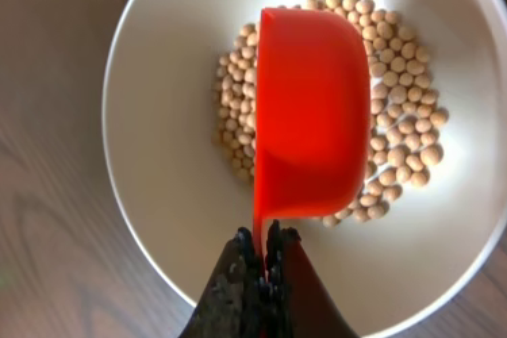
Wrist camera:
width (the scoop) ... 2.6 cm
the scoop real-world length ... 4.9 cm
